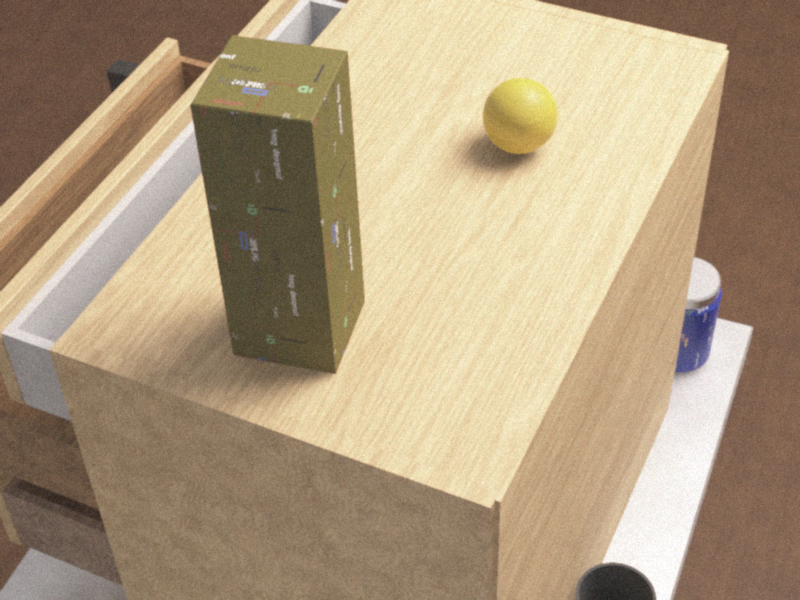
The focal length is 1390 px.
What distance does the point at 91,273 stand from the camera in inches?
41.72

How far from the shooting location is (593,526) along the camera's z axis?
1214 millimetres

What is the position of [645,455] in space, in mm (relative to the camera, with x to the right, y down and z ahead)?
(249, 158, 1404)

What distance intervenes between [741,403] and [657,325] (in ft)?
4.172

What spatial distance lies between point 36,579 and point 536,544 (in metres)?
0.585

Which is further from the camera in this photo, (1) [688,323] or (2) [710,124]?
(1) [688,323]

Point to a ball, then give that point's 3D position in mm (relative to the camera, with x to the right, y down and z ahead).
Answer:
[520, 115], at (88, -135, 1016)

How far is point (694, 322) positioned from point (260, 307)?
0.689m

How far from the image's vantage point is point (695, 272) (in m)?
1.450

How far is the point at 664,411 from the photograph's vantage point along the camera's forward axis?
144.4cm

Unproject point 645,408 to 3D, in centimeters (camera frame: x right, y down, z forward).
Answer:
(23.1, 10.2, 130.3)

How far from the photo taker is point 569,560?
1.144 metres

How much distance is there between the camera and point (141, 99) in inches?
53.41

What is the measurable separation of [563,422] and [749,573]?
1.360 metres

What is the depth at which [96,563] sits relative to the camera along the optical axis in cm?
118.1

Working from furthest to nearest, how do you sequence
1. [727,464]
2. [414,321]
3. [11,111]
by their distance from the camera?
[11,111] > [727,464] > [414,321]

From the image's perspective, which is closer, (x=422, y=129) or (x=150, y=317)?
(x=150, y=317)

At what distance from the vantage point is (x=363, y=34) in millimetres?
1173
